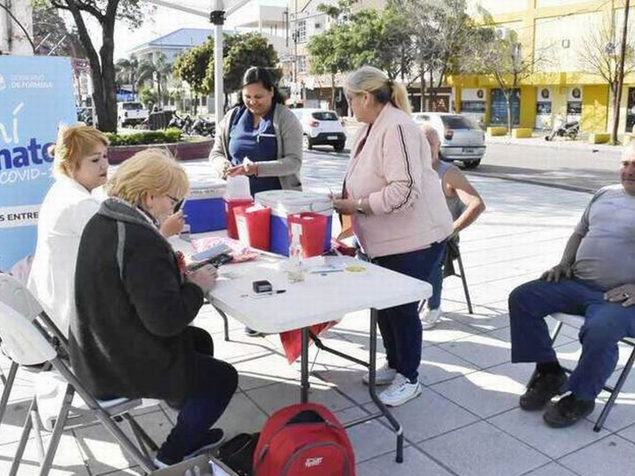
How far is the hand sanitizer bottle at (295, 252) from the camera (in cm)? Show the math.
Opposite edges: (297, 223), (296, 282)
Real span ≈ 25.5 cm
Span in pixels = √((297 - 296)² + (282 - 223)²) = 59 px
Focal length ≈ 650 px
Distance from the camera = focal length · real span / span in pixels = 650 · 25.5 / 59 = 280.9 cm
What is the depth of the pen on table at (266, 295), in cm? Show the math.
Opposite edges: (239, 295), (287, 293)
Real span ≈ 17.9 cm
Span in pixels = √((287 - 239)² + (295 - 293)²) = 48 px
Distance from the camera = focal length · real span / span in pixels = 650 · 17.9 / 48 = 242.4 cm
